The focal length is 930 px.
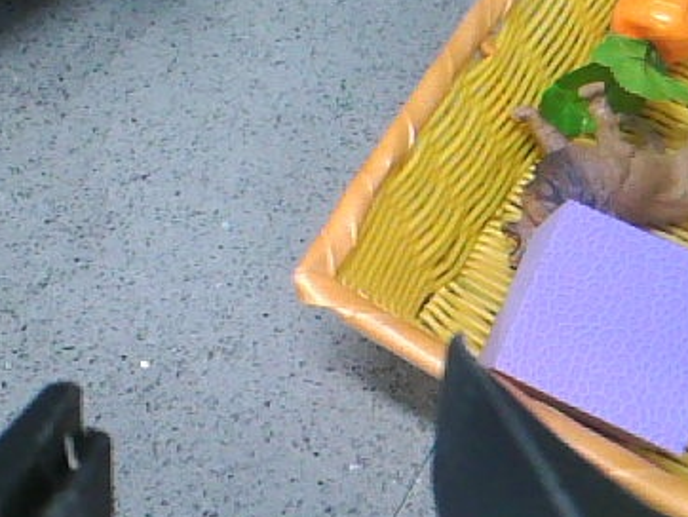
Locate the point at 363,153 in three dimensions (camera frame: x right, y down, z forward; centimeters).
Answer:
(0.9, -4.8, 42.5)

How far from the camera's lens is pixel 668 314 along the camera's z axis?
0.994 ft

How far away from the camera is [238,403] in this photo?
356 millimetres

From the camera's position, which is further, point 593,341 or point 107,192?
point 107,192

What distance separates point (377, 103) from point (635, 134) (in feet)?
0.381

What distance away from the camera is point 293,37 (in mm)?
463

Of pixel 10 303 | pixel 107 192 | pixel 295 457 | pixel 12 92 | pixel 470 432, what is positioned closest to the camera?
pixel 470 432

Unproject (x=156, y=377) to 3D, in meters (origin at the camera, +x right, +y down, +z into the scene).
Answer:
(-0.072, 0.046, 0.359)

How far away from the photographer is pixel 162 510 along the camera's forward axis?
33.2 centimetres

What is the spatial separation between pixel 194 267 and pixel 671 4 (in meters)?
0.239

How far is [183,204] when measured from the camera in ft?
1.321

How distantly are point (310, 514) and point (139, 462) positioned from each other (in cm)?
6.4

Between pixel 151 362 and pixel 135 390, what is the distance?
0.042 feet

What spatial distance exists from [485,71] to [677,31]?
0.094 meters

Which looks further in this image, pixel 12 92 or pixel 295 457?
pixel 12 92

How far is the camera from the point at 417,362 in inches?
11.67

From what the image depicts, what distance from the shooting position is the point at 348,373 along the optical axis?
36.7cm

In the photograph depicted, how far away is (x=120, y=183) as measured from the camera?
405mm

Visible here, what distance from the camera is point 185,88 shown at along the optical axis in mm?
438

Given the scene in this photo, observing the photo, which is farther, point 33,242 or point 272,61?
point 272,61

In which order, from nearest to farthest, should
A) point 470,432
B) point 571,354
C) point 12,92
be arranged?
point 470,432, point 571,354, point 12,92

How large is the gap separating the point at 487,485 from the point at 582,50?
377 mm

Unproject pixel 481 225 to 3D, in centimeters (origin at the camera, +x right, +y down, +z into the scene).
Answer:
(5.6, -1.4, 39.4)
